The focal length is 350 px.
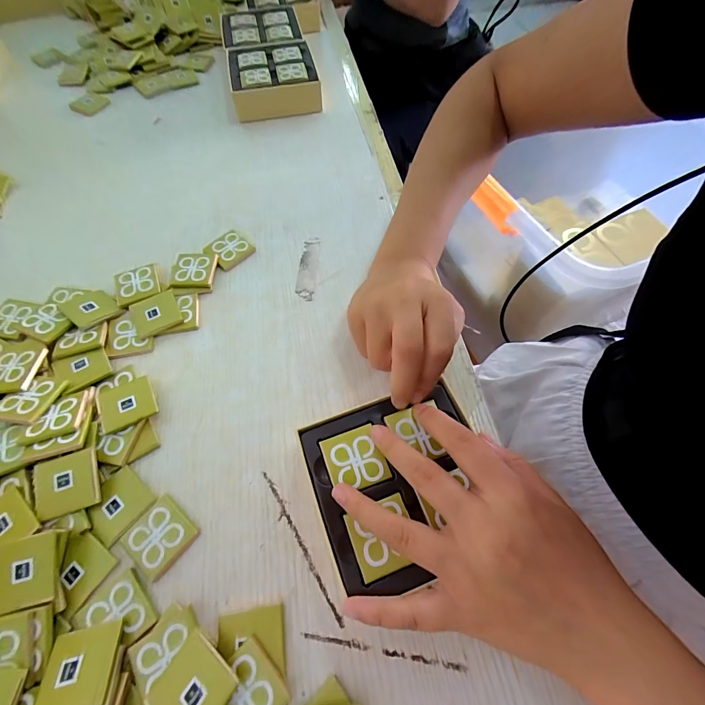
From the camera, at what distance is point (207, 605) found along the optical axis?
0.207m

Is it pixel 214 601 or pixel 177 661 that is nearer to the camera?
pixel 177 661

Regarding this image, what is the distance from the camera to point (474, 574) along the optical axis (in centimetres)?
16.4

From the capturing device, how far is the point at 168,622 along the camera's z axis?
0.199 meters

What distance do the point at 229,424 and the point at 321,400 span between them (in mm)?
69

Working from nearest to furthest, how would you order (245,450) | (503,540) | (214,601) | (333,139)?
(503,540) < (214,601) < (245,450) < (333,139)

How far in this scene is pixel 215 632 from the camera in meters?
0.200

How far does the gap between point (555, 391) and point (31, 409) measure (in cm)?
46.2

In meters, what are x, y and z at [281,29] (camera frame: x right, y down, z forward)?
(-0.096, -0.434, 0.471)

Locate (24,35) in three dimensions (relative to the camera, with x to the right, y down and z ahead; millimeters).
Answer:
(-478, -462, 510)

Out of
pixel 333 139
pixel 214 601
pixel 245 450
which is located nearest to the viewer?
pixel 214 601

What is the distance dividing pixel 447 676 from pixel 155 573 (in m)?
0.178

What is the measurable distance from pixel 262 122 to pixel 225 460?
0.403 meters

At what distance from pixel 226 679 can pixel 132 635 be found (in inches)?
2.48

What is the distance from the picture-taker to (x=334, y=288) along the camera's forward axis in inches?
12.36

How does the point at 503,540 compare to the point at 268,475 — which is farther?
the point at 268,475

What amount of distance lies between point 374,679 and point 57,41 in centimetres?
83.4

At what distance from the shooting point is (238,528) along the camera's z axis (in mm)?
228

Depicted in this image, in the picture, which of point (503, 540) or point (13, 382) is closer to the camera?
point (503, 540)

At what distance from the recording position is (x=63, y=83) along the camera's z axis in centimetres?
46.9

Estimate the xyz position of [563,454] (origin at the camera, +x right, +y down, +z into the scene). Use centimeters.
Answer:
(20.6, 10.0, 34.2)

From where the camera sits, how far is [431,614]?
0.547 feet

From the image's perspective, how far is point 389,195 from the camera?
0.367 m
